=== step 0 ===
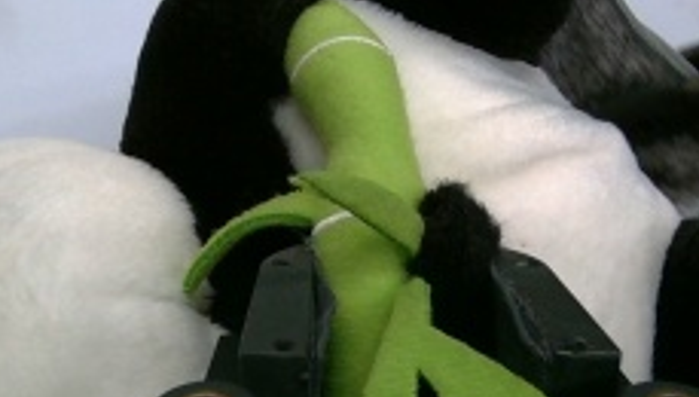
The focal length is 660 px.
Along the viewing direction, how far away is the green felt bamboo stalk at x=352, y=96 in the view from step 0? 12.9 centimeters
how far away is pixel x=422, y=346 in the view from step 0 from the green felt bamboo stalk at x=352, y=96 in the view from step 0 5.7 centimeters
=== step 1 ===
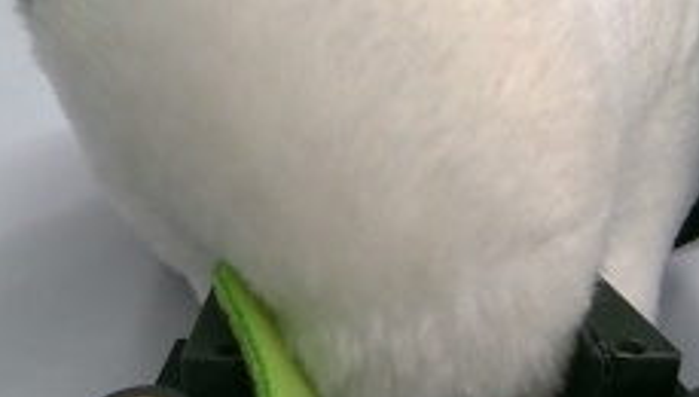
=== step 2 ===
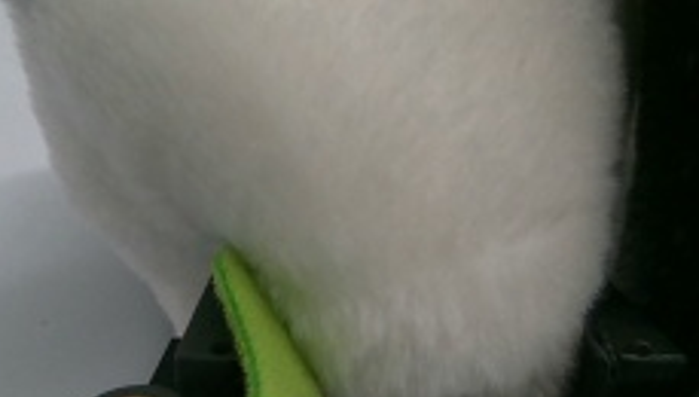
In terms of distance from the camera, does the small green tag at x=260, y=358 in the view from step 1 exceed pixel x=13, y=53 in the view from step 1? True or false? false
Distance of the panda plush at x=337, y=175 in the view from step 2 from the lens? 8.5 centimeters
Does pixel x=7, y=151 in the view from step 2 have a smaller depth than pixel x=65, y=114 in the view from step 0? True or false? true
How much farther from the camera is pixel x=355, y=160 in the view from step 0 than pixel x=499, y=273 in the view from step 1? 4.3 centimeters
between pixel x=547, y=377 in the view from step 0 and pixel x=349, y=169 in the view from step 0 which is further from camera pixel x=349, y=169 in the view from step 0
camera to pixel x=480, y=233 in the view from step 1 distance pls 7.4 centimeters
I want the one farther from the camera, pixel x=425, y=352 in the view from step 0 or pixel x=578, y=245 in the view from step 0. pixel x=578, y=245 in the view from step 0
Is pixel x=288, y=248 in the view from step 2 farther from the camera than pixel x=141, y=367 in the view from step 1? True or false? false
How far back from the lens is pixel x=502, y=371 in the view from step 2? 7.7 centimeters
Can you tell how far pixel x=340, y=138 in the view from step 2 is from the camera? 8.4 centimeters
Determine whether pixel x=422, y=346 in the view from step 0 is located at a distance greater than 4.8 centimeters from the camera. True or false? true
